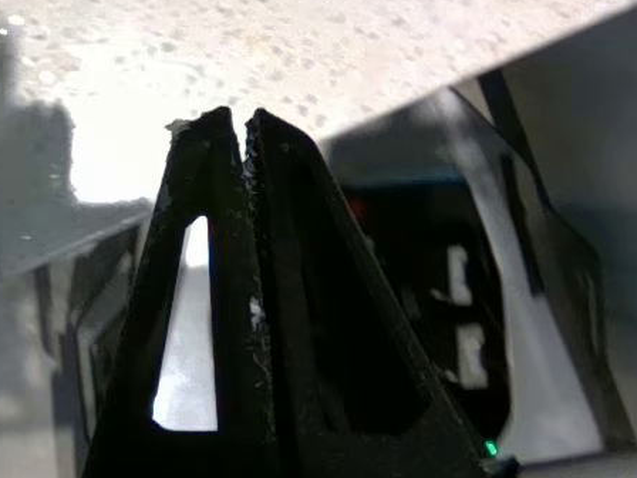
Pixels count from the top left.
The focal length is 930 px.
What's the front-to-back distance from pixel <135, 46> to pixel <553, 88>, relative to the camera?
About 76.4 cm
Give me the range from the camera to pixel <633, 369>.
About 120.3 cm
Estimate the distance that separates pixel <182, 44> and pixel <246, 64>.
About 2.5 cm
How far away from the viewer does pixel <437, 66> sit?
About 35.4 cm
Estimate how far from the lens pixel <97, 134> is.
About 31.7 cm
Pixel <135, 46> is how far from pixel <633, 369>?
About 101.1 cm
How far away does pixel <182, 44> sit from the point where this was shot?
About 32.3 cm
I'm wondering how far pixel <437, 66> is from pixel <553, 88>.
About 76.5 cm
